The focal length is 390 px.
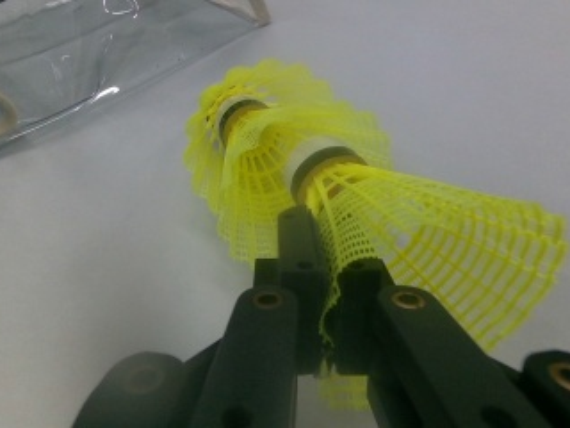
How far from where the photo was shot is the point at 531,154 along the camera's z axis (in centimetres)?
17.2

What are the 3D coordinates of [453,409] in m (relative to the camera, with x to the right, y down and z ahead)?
(0.020, 0.023, 0.046)

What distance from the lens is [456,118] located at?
0.19 metres

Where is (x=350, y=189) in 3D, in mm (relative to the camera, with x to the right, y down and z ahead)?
(16, -6, 93)

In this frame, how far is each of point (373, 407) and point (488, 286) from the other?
2.11 inches

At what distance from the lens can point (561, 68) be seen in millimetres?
207

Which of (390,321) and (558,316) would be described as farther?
(558,316)

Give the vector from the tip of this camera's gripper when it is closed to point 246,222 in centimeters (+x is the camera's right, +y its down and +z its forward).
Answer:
(-2.2, -0.3, 3.4)

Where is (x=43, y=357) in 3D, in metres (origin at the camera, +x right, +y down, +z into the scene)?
(-0.088, 0.052, 0.139)

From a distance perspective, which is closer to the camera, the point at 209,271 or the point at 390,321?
the point at 390,321

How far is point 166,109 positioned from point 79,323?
132 millimetres

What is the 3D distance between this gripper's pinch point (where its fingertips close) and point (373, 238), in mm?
31

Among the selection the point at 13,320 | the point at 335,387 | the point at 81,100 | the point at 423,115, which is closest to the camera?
the point at 335,387

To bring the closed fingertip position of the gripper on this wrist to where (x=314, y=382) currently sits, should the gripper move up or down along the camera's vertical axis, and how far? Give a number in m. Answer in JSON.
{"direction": "down", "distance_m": 0.038}

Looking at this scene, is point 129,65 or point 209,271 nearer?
point 209,271

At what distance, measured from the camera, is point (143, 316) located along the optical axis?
14.5 cm

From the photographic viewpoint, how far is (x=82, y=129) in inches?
8.90

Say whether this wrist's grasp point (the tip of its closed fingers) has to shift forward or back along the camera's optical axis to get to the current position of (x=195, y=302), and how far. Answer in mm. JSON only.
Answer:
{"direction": "forward", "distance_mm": 33}

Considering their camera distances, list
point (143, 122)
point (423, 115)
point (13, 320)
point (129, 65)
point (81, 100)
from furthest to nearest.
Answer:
1. point (129, 65)
2. point (81, 100)
3. point (143, 122)
4. point (423, 115)
5. point (13, 320)

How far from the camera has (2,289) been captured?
0.524 ft

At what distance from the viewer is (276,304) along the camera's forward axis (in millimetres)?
68

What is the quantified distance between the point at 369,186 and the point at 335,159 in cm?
1.4

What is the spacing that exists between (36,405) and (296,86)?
0.14 m

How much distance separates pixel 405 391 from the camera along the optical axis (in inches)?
2.47

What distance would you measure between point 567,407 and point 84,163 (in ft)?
0.72

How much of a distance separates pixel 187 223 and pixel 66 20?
0.28 meters

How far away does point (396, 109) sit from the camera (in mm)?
203
